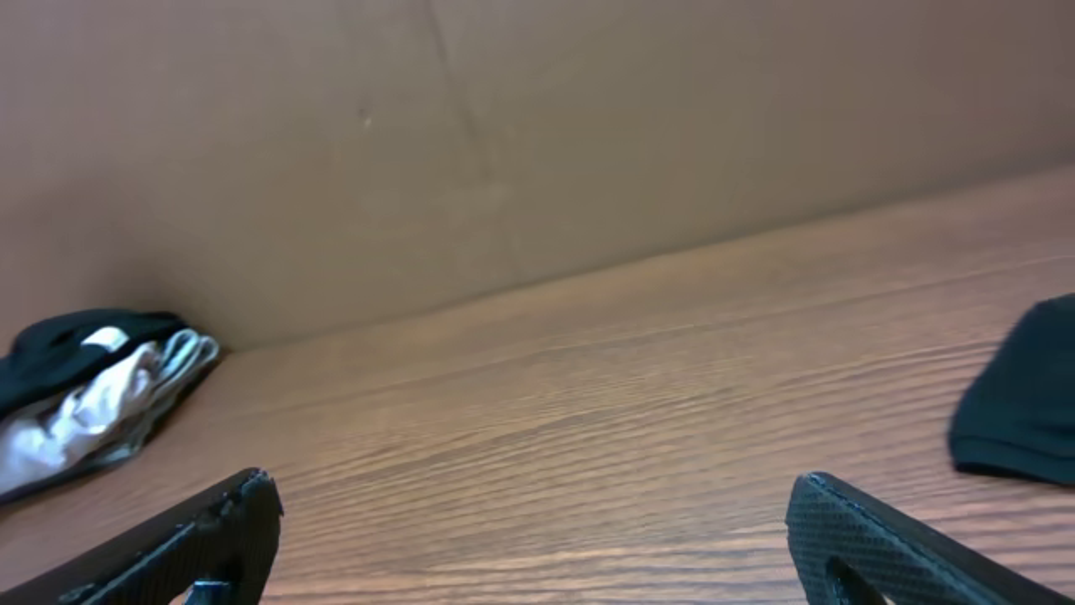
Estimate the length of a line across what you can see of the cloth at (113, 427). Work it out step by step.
Actual size ≈ 8.6 cm
Opposite edges: (89, 382), (129, 456)
Size in the image = sqrt((129 - 89)^2 + (456 - 382)^2) = 84 px
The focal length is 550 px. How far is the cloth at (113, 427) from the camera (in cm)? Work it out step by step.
Depth = focal length * actual size / size in the image = 550 * 8.6 / 84 = 56.3 cm
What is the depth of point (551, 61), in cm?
52.7
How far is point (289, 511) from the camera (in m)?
0.41
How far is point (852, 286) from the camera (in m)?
0.46
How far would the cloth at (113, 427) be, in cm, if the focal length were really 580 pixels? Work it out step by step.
Depth = focal length * actual size / size in the image = 580 * 8.6 / 84 = 59.4 cm
